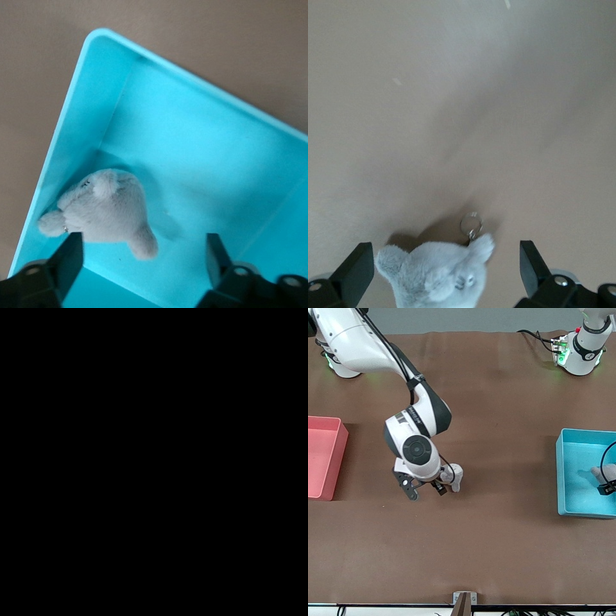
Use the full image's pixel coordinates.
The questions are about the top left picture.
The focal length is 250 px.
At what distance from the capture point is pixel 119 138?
0.293 meters

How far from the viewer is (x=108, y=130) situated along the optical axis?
291 mm

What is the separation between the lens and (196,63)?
0.253 m

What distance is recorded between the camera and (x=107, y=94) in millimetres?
238

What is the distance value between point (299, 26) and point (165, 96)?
0.464 feet

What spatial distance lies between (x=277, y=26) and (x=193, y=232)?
9.66 inches

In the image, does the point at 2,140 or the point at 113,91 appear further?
the point at 2,140

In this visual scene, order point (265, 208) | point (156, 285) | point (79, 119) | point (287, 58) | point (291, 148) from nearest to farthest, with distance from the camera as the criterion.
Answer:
point (79, 119) < point (287, 58) < point (291, 148) < point (265, 208) < point (156, 285)

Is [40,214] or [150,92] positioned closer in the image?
[40,214]

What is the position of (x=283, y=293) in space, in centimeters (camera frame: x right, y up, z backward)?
(5.0, -5.4, -9.3)

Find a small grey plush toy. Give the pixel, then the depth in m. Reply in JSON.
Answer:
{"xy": [103, 211], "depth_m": 0.243}

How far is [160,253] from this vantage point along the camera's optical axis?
0.336m

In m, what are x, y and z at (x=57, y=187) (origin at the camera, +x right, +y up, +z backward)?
(-0.095, -0.033, -0.246)

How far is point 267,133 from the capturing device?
0.261 metres

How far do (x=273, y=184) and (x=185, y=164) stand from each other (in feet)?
0.333

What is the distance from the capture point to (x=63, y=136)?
8.01 inches

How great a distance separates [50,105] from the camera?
0.296m

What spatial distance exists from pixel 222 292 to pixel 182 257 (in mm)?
258
